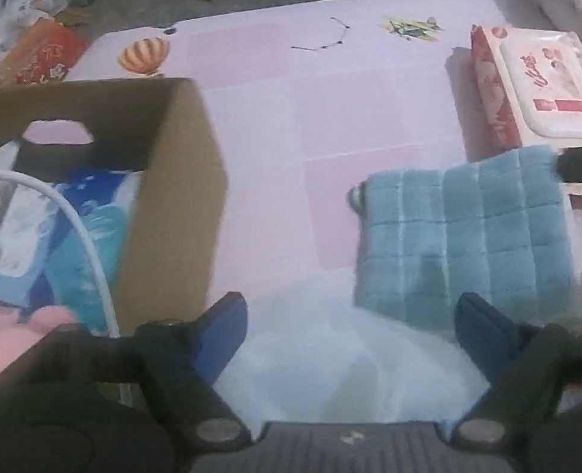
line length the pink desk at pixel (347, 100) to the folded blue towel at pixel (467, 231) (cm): 17.0
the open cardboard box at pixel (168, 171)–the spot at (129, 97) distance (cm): 7.6
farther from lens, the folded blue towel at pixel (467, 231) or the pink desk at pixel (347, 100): pink desk
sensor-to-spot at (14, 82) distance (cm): 101.9
